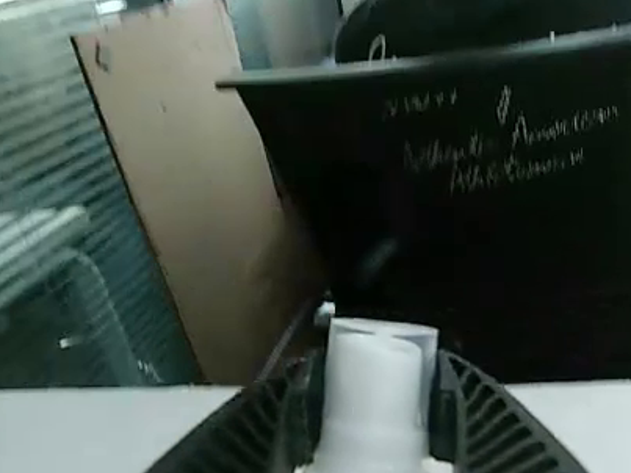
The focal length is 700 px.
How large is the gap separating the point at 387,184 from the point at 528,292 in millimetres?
193

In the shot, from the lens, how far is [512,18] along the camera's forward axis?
77.0 centimetres

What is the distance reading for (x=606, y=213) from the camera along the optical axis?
65.4 cm

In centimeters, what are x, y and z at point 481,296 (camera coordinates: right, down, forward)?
(17.8, 6.4, 74.3)

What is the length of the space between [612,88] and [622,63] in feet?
0.070

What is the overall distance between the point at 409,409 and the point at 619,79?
528 mm

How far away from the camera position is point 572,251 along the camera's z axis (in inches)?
27.03

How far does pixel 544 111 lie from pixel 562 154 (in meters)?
0.047

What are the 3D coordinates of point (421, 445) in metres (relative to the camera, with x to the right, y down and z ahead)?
(0.020, 0.039, 0.130)

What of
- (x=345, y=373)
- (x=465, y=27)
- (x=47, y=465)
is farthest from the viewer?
(x=465, y=27)

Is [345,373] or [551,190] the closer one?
[345,373]

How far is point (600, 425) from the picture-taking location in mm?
487

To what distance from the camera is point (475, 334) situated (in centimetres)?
76.8

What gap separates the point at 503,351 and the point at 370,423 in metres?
0.678

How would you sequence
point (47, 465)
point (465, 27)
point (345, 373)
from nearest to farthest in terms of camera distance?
point (345, 373) < point (47, 465) < point (465, 27)

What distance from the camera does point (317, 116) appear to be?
670 millimetres

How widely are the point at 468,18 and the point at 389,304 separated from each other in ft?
1.086

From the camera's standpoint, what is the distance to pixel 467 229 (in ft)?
2.307

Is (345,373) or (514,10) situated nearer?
(345,373)

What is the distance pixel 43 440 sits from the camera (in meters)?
0.610

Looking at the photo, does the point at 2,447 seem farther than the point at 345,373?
Yes

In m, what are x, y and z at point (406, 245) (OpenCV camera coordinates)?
(0.095, 0.009, 0.732)

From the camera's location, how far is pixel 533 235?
69.0 cm
